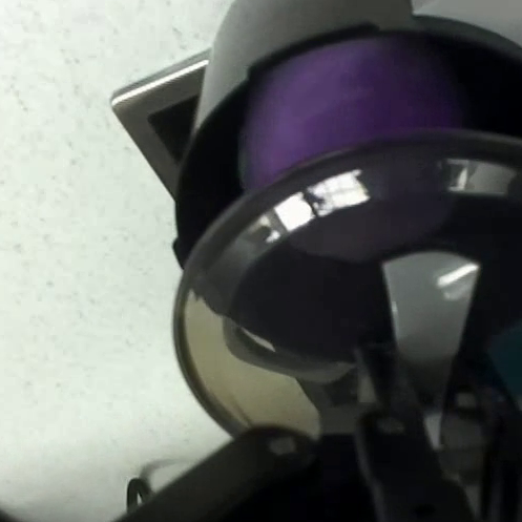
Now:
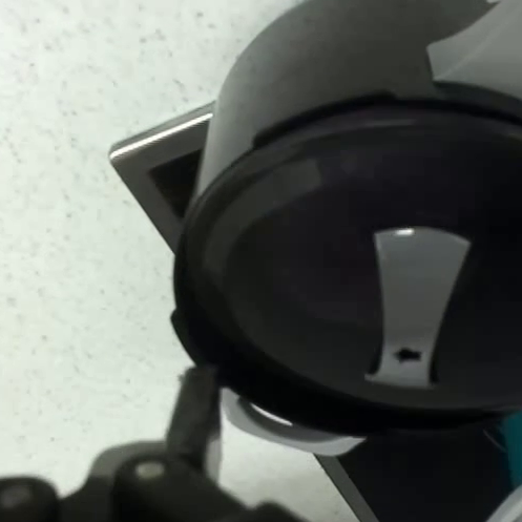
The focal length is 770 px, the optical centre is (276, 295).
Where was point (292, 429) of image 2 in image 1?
[282, 356]
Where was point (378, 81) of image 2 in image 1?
[361, 15]
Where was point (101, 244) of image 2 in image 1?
[103, 190]
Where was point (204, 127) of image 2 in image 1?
[200, 73]
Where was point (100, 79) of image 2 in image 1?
[101, 27]
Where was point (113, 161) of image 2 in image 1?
[115, 108]
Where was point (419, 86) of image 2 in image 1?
[399, 19]
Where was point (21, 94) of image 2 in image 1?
[26, 42]
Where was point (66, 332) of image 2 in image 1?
[71, 278]
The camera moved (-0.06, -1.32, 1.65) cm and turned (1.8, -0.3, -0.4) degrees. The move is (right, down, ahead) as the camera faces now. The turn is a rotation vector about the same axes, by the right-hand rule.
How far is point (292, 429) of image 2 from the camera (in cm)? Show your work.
In image 1: (282, 356)
Lens distortion: small
Without the rotation = (282, 356) rotated by (-1.8, 0.3, 0.4) degrees = (286, 380)
Disparity in y = 380 − 429 = -49 px
Pixels from centre = 380 − 295 = 85 px
Depth = (focal length × move down − pixels from centre × move ahead) ÷ disparity = (770 × (-1.32) − 85 × 1.65) ÷ (-49) = (-1016.4 − 140.25) ÷ (-49) = -1156.65 ÷ (-49) = 23.6 cm
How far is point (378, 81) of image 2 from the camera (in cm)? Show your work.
In image 1: (361, 15)
Lens distortion: small
Without the rotation = (361, 15) rotated by (-1.8, 0.3, 0.4) degrees = (366, 43)
Disparity in y = 43 − 81 = -38 px
Pixels from centre = 43 − 295 = -252 px
Depth = (focal length × move down − pixels from centre × move ahead) ÷ disparity = (770 × (-1.32) − (-252) × 1.65) ÷ (-38) = (-1016.4 − (-415.8)) ÷ (-38) = -600.6 ÷ (-38) = 15.8 cm
